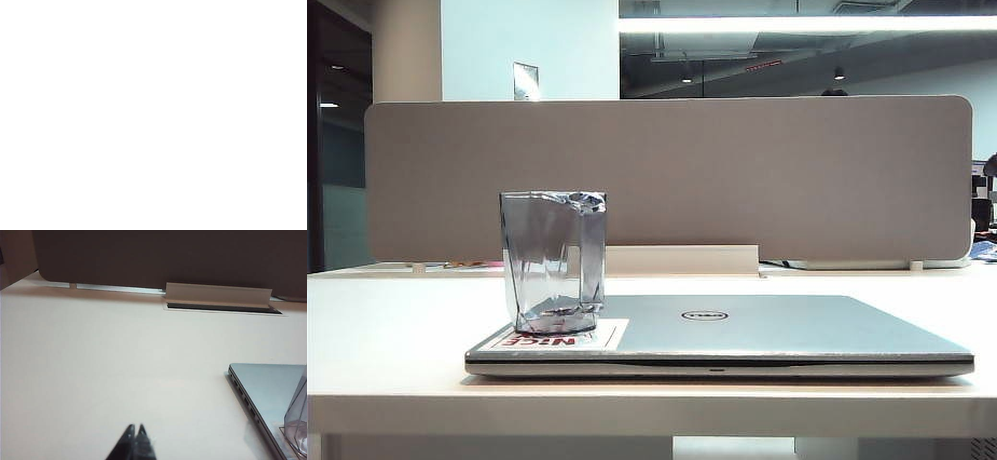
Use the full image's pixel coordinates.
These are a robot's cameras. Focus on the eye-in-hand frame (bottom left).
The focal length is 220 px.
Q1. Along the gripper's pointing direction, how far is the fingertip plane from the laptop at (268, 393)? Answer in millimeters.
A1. 189 mm forward.

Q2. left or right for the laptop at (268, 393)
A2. Going by the photo, right.

